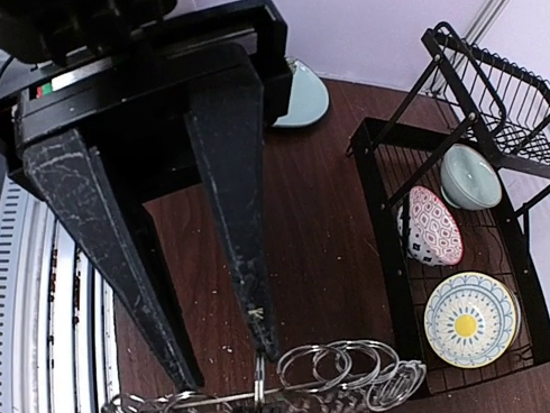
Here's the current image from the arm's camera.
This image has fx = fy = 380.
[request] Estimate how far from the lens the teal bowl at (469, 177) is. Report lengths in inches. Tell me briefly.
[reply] The camera is separated from the teal bowl at (469, 177) by 22.6in.
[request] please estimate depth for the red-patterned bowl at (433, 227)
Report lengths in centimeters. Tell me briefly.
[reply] In this image, the depth of the red-patterned bowl at (433, 227) is roughly 52.2cm.
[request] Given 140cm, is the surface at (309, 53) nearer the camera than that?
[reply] yes
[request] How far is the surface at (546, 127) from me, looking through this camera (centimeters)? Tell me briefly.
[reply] The depth of the surface at (546, 127) is 53.9cm.
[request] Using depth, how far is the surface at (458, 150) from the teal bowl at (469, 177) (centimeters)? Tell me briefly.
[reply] Between the surface at (458, 150) and the teal bowl at (469, 177), the distance is 4.8cm.
